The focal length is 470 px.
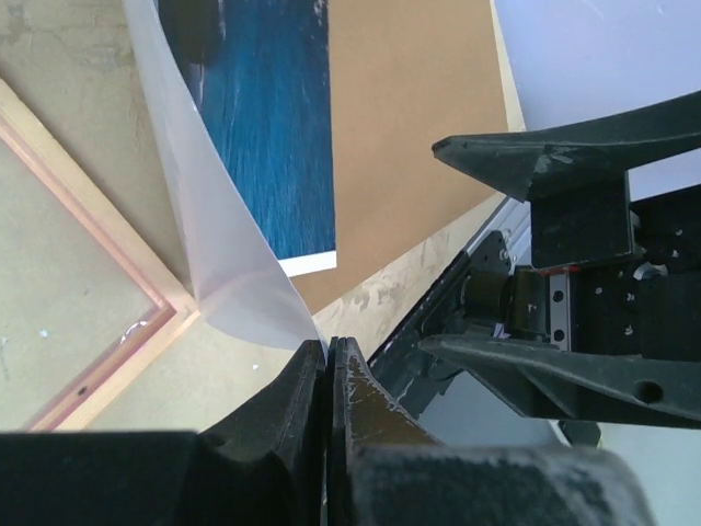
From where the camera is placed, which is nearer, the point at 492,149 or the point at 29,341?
the point at 492,149

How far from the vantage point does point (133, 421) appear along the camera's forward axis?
346mm

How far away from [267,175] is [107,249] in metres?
0.14

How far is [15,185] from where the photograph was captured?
285 millimetres

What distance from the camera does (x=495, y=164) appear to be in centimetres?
21.6

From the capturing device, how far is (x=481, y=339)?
18.2 centimetres

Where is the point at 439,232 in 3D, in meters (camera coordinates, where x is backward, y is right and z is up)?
(-0.573, 0.109, 0.037)

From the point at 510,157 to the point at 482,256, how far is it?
17.08 inches

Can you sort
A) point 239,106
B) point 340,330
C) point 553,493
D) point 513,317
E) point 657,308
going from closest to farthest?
point 553,493
point 657,308
point 239,106
point 340,330
point 513,317

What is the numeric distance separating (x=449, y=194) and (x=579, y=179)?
1.163 feet

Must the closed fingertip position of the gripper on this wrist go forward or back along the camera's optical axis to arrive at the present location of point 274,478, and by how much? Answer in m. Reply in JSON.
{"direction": "back", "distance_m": 0.098}

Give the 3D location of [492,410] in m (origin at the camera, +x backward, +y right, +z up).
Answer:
(-0.679, 0.207, -0.214)

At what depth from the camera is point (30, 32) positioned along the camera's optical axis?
28.3 centimetres

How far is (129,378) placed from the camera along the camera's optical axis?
0.32 metres

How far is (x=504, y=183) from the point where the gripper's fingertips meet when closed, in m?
0.14

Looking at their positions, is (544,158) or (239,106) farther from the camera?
(239,106)

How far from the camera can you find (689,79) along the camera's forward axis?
558mm

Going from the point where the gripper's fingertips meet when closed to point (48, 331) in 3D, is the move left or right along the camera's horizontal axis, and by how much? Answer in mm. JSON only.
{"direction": "left", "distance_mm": 190}

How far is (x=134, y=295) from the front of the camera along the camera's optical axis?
1.110 ft

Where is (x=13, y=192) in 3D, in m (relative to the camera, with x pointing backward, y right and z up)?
(-0.285, -0.204, 0.043)

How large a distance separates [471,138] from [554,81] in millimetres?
555

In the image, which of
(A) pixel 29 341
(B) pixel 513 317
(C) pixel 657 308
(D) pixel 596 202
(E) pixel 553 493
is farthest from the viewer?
(B) pixel 513 317

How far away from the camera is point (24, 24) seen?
0.28 metres

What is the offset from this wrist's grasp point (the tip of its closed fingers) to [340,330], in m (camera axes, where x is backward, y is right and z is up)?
(-0.331, -0.005, -0.042)

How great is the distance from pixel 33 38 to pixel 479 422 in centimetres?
63.7

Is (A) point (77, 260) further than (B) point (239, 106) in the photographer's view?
No
